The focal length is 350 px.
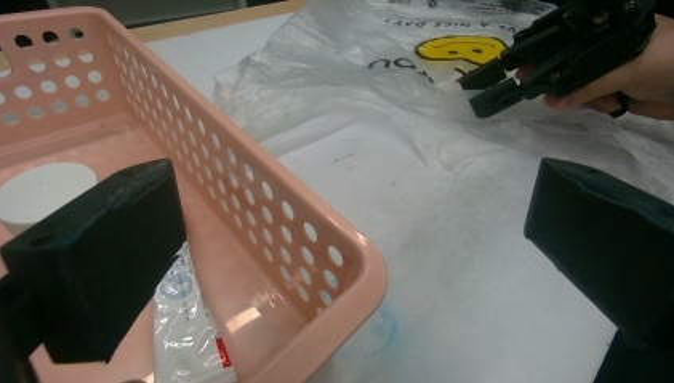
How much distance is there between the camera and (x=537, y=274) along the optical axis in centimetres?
22.0

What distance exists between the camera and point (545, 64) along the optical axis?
28.8cm

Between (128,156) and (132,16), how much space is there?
1.567 meters

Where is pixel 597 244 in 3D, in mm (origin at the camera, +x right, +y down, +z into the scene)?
(50, 10, 65)

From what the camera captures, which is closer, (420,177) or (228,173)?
(228,173)

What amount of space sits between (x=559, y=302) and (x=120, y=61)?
1.092ft

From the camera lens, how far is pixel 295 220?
0.147m

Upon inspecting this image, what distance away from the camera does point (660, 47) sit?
260 mm

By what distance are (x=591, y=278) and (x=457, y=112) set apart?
11.72 inches

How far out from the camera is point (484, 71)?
1.133ft

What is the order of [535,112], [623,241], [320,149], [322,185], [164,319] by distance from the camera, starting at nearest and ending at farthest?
1. [623,241]
2. [164,319]
3. [322,185]
4. [320,149]
5. [535,112]

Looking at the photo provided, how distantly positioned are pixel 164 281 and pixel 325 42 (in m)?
0.331

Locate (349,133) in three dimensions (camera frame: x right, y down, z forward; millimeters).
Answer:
(11, -51, 307)

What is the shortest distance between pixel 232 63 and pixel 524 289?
34.5cm

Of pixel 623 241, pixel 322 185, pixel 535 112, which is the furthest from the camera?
pixel 535 112

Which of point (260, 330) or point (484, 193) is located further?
point (484, 193)

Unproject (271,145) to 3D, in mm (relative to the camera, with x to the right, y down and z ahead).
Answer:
(-54, -38, 287)

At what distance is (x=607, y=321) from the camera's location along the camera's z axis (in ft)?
0.659

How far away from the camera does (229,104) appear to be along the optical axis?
12.68 inches

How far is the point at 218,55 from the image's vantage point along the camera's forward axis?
1.276 ft

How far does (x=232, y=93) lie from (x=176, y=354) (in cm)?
24.7

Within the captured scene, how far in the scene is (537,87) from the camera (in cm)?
29.0

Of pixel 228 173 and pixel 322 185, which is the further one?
pixel 322 185
